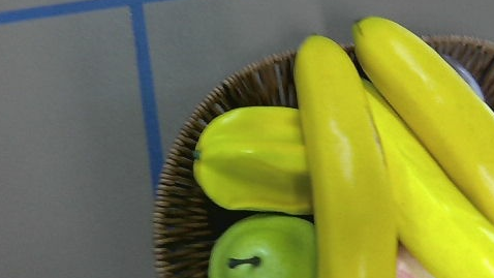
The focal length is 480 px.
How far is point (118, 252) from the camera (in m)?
0.322
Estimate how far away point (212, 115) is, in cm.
31.7
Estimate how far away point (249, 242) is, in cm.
25.7
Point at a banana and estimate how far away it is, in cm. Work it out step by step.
Location: (352, 197)
Endpoints: (312, 187), (389, 180)
Size in pixels = √((389 - 312)² + (187 - 180)²) = 77 px
Actual size ≈ 3.9 cm
Depth = focal length · actual size / size in pixels = 480 · 3.9 / 77 = 24.3 cm
